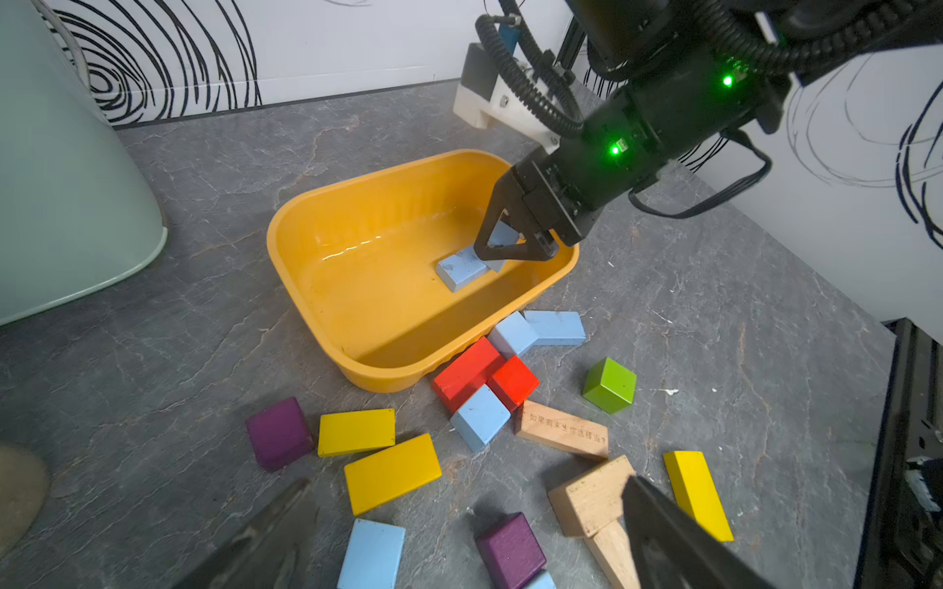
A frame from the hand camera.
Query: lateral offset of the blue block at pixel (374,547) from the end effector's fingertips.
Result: Around 5.2 centimetres left.
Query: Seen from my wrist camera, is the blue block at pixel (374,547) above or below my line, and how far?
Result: Estimate: 11.1 centimetres down.
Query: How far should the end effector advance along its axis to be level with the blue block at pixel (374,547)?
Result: Approx. 4.3 centimetres.
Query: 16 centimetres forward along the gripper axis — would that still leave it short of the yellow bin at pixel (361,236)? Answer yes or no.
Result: Yes
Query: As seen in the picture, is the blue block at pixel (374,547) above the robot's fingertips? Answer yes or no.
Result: No.
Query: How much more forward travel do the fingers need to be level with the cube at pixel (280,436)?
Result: That'd be 8.1 centimetres.
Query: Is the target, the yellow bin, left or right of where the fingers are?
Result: For the yellow bin, it's left.
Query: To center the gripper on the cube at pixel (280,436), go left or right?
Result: The answer is left.
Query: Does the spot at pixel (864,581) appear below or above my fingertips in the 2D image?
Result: The spot at pixel (864,581) appears below the fingertips in the 2D image.
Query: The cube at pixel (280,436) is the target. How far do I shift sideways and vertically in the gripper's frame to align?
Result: You'd move 11.5 centimetres left and 7.3 centimetres down.
